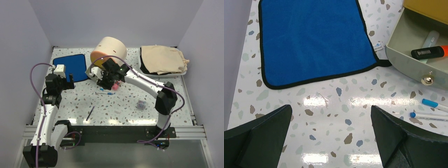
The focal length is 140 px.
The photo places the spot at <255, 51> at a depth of 35.6 cm.
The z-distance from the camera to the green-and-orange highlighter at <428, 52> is 29.3 cm.
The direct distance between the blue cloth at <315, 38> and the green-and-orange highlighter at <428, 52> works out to 26.9 cm.
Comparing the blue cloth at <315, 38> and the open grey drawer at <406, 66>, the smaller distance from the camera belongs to the open grey drawer.
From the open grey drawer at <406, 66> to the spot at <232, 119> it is 40.7 cm.
